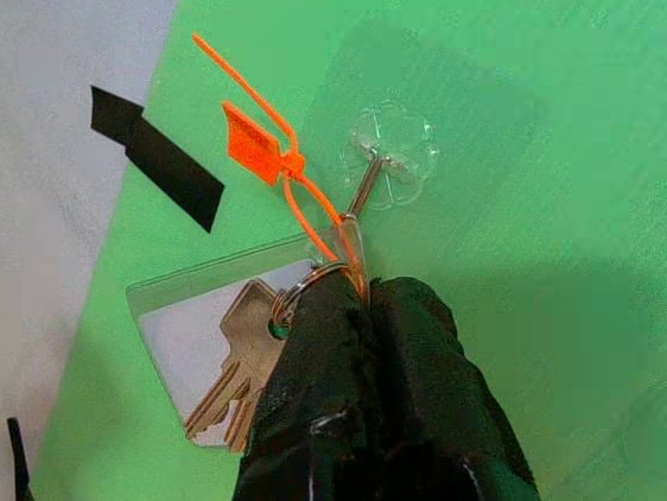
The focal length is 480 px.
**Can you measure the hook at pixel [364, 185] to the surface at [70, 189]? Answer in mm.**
151 mm.

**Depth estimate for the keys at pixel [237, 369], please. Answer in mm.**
141 mm.

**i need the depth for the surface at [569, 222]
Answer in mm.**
96 mm.

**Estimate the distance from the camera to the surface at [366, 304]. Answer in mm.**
103 mm.

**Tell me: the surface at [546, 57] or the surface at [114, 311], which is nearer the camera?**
The surface at [546, 57].

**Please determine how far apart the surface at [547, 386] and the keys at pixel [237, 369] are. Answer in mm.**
83 mm.

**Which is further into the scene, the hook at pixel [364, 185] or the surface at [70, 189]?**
The surface at [70, 189].

